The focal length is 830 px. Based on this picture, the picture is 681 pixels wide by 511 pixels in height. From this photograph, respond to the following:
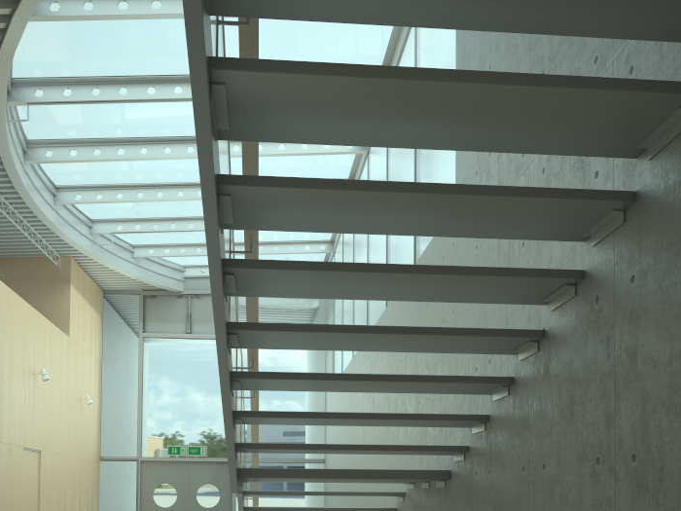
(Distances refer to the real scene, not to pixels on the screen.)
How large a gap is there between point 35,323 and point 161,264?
5.13 meters

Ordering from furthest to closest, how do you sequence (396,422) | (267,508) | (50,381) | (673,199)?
(50,381), (267,508), (396,422), (673,199)

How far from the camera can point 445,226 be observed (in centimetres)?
343

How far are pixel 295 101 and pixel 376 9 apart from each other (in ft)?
1.22

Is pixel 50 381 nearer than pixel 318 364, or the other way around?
pixel 50 381

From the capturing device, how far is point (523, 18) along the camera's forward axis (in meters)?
2.66

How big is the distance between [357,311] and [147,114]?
3915 millimetres

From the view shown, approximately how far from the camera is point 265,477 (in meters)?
5.58

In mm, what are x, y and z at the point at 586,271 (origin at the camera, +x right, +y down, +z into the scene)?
(1029, 71, 3565)

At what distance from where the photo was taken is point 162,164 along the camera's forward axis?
1234 cm

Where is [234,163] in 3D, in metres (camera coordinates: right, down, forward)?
(-1.50, -1.25, 12.44)

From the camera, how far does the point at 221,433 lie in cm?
1711

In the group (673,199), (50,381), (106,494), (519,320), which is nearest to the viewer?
(673,199)

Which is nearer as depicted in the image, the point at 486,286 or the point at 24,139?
the point at 486,286

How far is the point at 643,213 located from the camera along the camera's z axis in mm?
3085

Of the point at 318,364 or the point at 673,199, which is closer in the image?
the point at 673,199

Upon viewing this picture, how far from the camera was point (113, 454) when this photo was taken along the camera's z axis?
1680 cm

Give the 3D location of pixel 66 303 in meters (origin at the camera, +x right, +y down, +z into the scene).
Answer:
(-4.78, 0.83, 14.63)

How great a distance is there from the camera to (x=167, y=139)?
37.6 feet

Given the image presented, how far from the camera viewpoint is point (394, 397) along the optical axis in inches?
329

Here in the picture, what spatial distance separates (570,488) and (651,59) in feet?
5.52

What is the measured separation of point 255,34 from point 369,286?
1.10m

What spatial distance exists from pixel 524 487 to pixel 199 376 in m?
14.0
